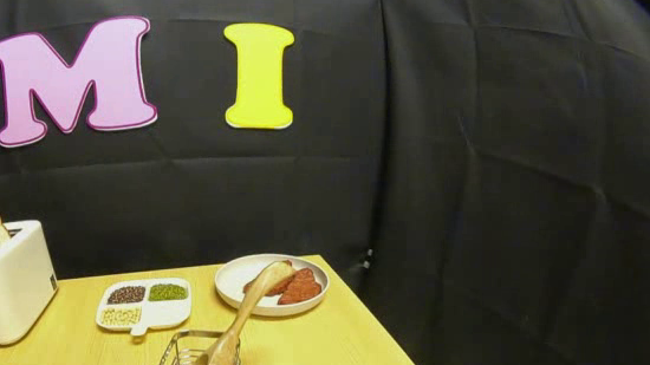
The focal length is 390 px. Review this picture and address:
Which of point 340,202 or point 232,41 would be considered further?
point 340,202

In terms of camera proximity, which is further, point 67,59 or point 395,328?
point 395,328

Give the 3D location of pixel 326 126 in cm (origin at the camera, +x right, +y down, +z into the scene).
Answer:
(1.1, -16.3, 98.3)

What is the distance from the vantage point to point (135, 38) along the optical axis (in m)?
0.722

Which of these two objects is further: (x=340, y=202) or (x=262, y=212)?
(x=340, y=202)

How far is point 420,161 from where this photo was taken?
39.57 inches

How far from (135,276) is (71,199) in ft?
0.818

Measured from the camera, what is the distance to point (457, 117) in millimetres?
927

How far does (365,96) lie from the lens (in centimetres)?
103.6

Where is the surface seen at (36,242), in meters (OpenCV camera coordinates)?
(-0.481, 0.089, 0.501)

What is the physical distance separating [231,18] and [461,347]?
3.506 feet

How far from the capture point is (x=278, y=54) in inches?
35.34

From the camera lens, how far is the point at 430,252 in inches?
38.37

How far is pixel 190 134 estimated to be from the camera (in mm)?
808

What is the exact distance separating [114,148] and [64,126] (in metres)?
0.124

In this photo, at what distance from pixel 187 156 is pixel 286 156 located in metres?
0.241

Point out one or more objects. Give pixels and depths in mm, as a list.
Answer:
- white toaster [0,292]: 371 mm
- wooden spoon [236,331]: 348 mm

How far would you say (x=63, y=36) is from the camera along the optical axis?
63.7cm
